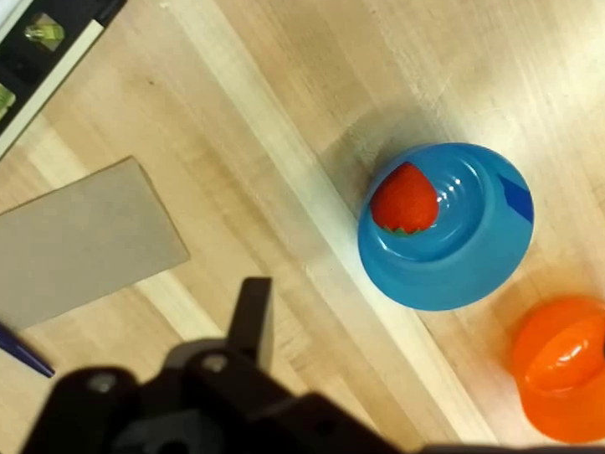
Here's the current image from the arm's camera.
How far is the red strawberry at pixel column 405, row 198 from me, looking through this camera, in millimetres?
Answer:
~395 mm
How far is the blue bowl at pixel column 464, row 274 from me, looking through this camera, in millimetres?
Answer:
~443 mm
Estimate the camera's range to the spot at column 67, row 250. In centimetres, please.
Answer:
~43.7 cm
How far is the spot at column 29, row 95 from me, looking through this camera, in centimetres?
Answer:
~38.7 cm
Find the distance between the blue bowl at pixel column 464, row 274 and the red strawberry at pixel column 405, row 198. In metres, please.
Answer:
~0.088 m
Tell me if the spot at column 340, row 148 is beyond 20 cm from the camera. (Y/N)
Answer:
Y
